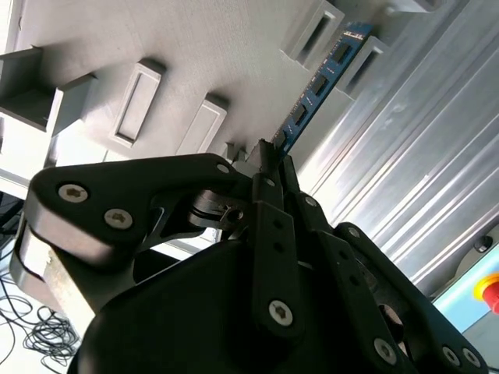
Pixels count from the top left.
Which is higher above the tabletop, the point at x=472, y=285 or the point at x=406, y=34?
the point at x=472, y=285

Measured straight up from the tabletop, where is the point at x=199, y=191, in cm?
12.4 centimetres

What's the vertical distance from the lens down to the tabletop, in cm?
21.6 centimetres

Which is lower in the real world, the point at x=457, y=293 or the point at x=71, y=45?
the point at x=71, y=45

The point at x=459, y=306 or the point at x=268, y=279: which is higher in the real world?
the point at x=268, y=279

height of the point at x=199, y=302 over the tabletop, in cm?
17.2 centimetres

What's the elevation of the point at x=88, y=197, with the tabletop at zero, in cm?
15.0 centimetres

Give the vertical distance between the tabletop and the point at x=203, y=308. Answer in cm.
17.3 centimetres

